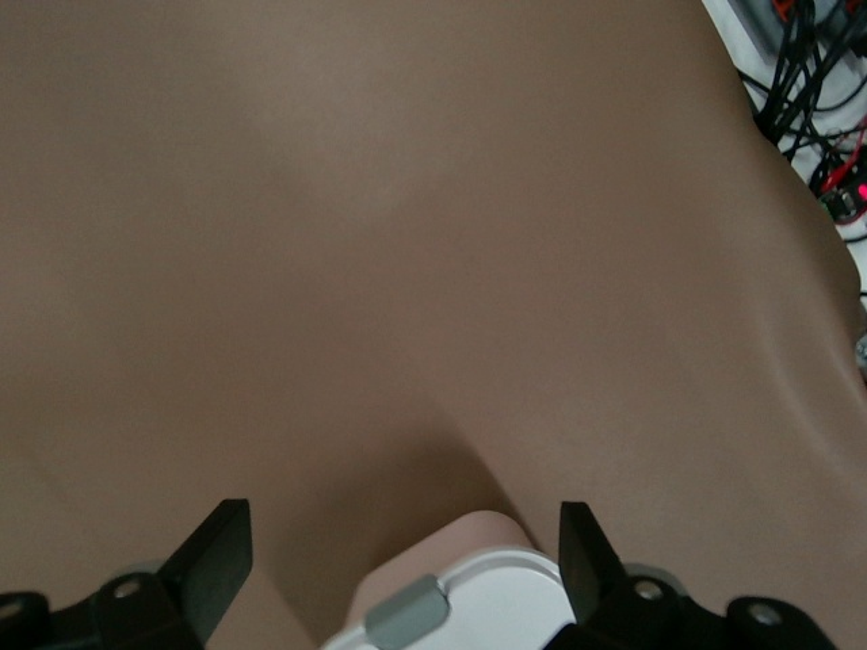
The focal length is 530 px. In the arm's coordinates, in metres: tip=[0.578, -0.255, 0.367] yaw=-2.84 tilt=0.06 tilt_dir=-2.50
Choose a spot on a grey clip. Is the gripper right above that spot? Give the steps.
Grey clip: pixel (407, 611)
Spot straight below the gripper: (408, 367)
Error right in the picture ≈ -0.005 m
Error up in the picture ≈ -0.162 m
Picture right, in the arm's axes = (cos(yaw), sin(yaw)) = (cos(-2.84), sin(-2.84)) = (-0.955, -0.297)
Picture up, in the arm's axes = (-sin(yaw), cos(yaw)) = (0.297, -0.955)
Move = error right · picture right + error up · picture up = -0.005 · (-0.955, -0.297) + (-0.162) · (0.297, -0.955) = (-0.043, 0.156) m
Goal = tip + move = (0.578, -0.255) + (-0.043, 0.156) = (0.535, -0.099) m
Distance to move = √((-0.043)² + 0.156²) = 0.162 m
Lined up (within 0.02 m)? 0.162 ≥ 0.02, so no
